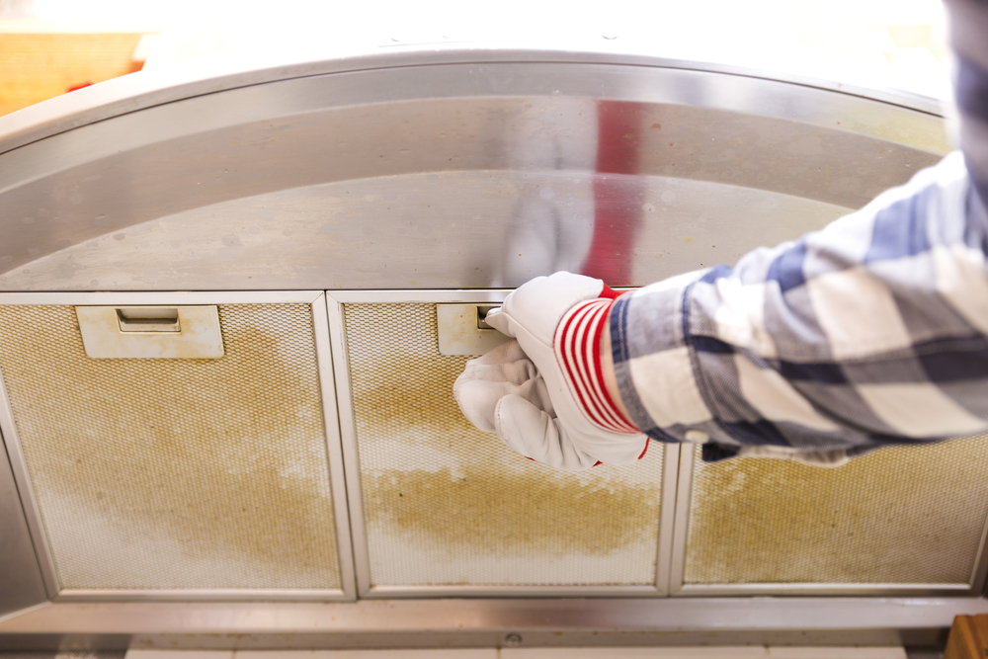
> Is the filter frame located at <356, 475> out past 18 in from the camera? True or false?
true
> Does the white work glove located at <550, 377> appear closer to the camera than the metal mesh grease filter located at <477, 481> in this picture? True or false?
true
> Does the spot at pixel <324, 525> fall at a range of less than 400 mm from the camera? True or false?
false
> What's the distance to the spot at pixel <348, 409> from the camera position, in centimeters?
73.7 cm
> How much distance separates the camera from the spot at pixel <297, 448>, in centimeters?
75.6 cm
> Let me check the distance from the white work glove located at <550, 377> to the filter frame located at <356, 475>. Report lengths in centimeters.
25.2 cm
